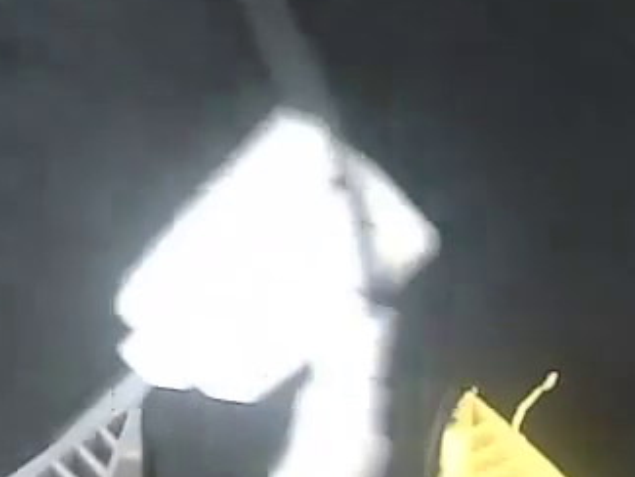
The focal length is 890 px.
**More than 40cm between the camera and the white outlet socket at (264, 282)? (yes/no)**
No.

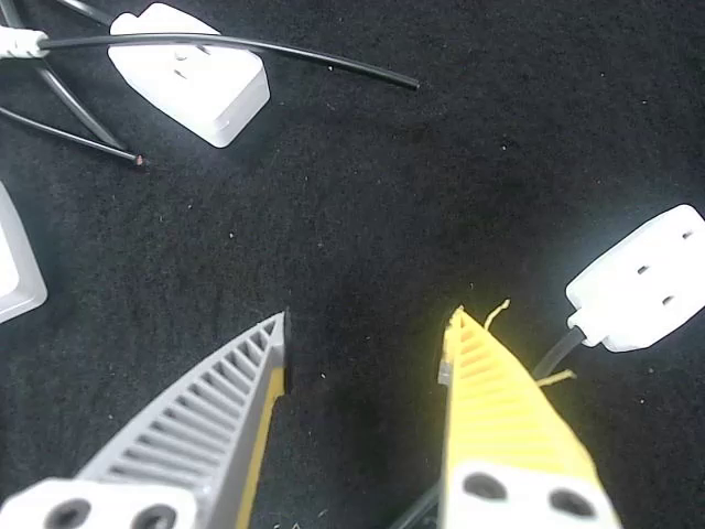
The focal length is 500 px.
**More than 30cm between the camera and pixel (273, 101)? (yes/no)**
No.

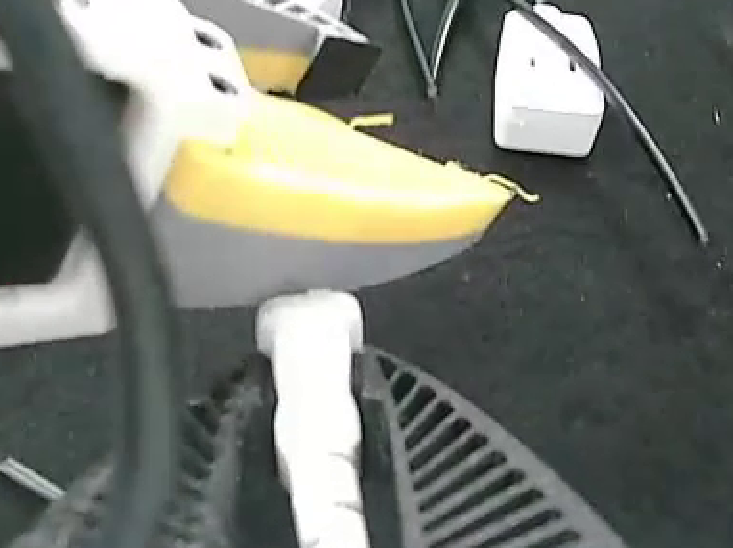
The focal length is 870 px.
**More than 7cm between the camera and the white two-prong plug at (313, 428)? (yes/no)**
Yes.

